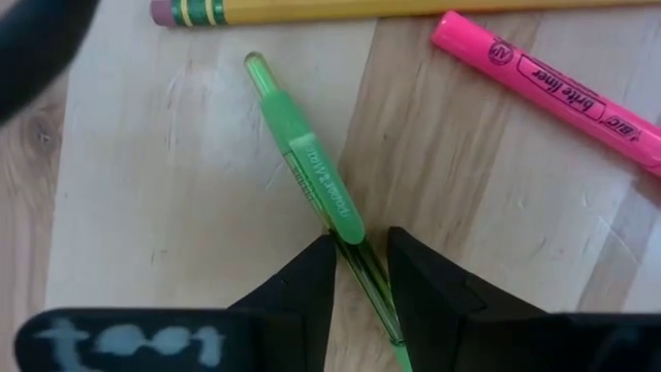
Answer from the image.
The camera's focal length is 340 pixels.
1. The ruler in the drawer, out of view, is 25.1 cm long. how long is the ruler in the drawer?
The ruler in the drawer is 25.1 cm long.
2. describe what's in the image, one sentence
Black gripper fingers are positioned around a green pen on a wooden surface, with a yellow pencil and a pink highlighter nearby.
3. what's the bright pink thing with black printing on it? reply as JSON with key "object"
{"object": "highlighter"}
4. From the camera, how far is the pink highlighter @ 546,88?
8.1 centimetres
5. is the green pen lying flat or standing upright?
The green pen is lying flat.
